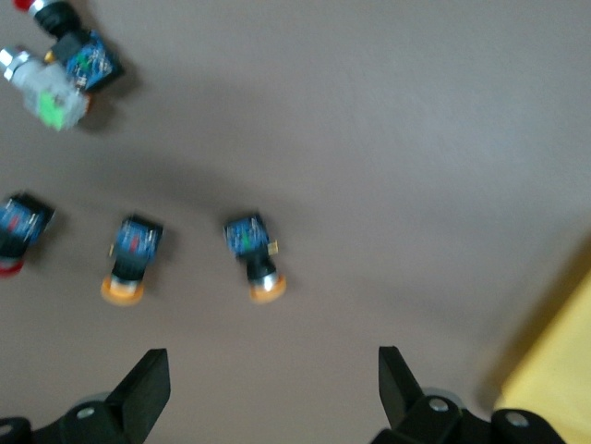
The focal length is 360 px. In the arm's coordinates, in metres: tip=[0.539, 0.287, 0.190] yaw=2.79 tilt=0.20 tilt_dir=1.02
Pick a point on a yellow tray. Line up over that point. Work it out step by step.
Yellow tray: pixel (563, 370)
Going straight down, the gripper lands at: (292, 223)
Offset right in the picture ~ 0.303 m
Offset up in the picture ~ -0.178 m
Picture right, in the arm's axes = (cos(yaw), sin(yaw)) = (cos(2.79), sin(2.79)) = (-0.939, 0.344)
Picture up, in the arm's axes = (-sin(yaw), cos(yaw)) = (-0.344, -0.939)
Move = offset right * picture right + offset up * picture up = 0.303 * (-0.939, 0.344) + (-0.178) * (-0.344, -0.939) = (-0.223, 0.271) m
Target = tip + move = (0.539, 0.287) + (-0.223, 0.271) = (0.316, 0.558) m
Distance to move = sqrt((-0.223)**2 + 0.271**2) = 0.351 m
Lined up to begin with (within 0.02 m)? 0.351 >= 0.02, so no
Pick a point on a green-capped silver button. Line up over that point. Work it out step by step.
Green-capped silver button: pixel (51, 97)
Going straight down, the gripper lands at: (292, 223)
Offset right in the picture ~ -0.184 m
Offset up in the picture ~ 0.118 m
Picture right, in the arm's axes = (cos(yaw), sin(yaw)) = (cos(2.79), sin(2.79)) = (-0.939, 0.344)
Picture up, in the arm's axes = (-sin(yaw), cos(yaw)) = (-0.344, -0.939)
Move = offset right * picture right + offset up * picture up = -0.184 * (-0.939, 0.344) + 0.118 * (-0.344, -0.939) = (0.132, -0.174) m
Target = tip + move = (0.539, 0.287) + (0.132, -0.174) = (0.671, 0.113) m
Distance to move = sqrt(0.132**2 + (-0.174)**2) = 0.218 m
Lined up to begin with (within 0.02 m)? 0.218 >= 0.02, so no
